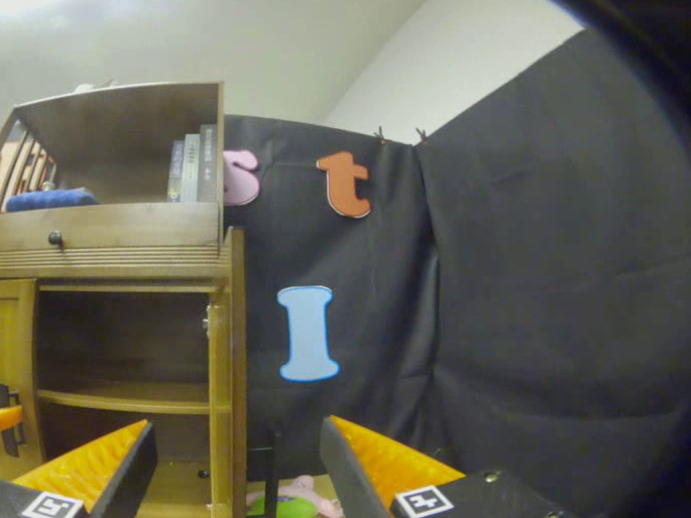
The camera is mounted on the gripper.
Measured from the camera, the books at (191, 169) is 61.9 centimeters away.
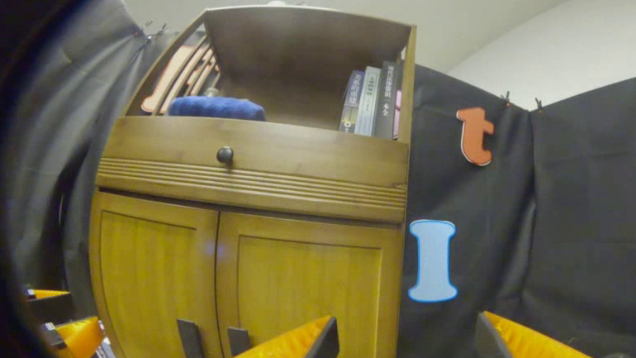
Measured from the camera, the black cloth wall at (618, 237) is 35.2 centimeters away.
